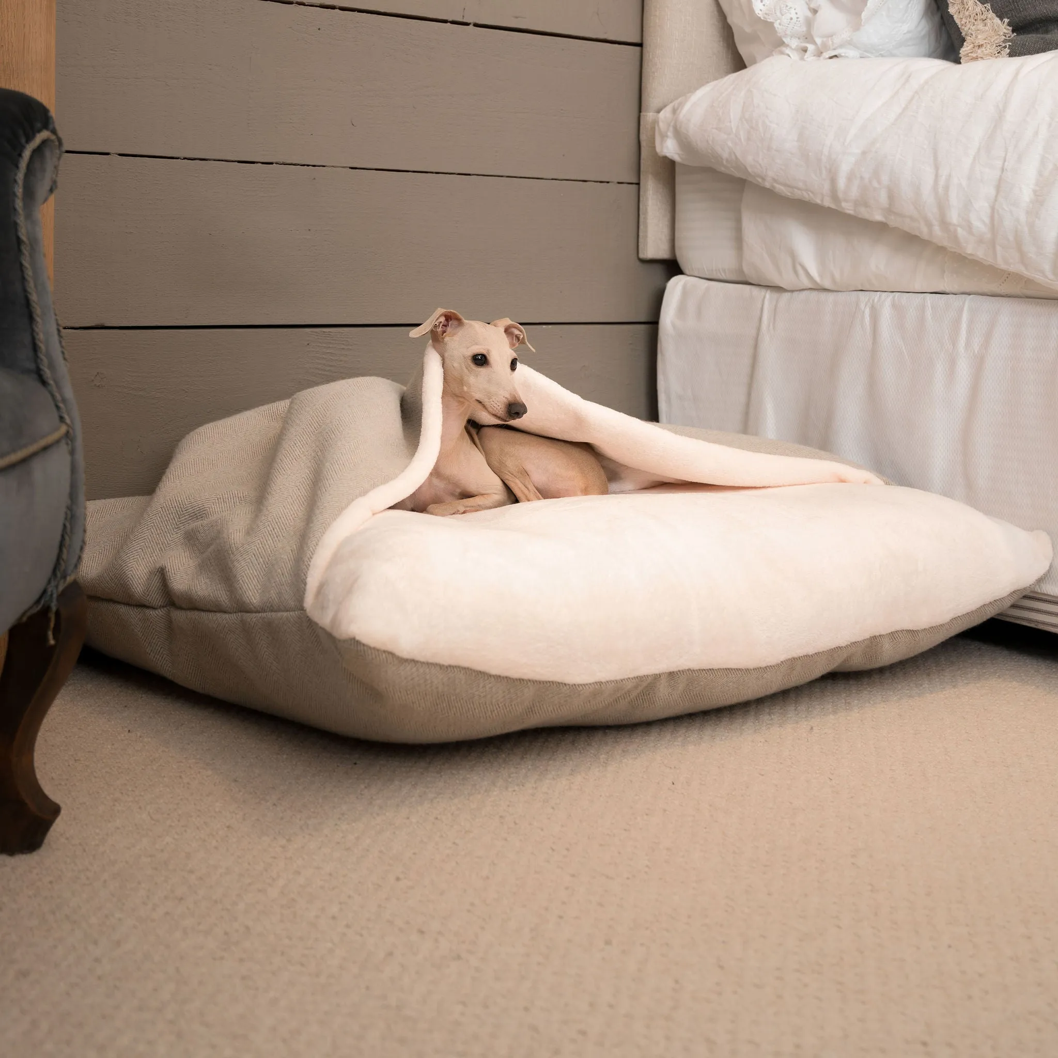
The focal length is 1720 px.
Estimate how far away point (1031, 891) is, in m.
1.55
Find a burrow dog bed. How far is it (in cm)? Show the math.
Position in the image: (518, 577)
Edge pixels: (81, 569), (1037, 577)
Size in pixels = sqrt((1037 - 81)^2 + (577 - 569)^2) = 956 px
Real size: about 102.0 cm
Distance = focal length * real size / size in pixels = 1720 * 102.0 / 956 = 183.5 cm
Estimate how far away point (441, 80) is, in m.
2.44
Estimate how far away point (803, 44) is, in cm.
244.9
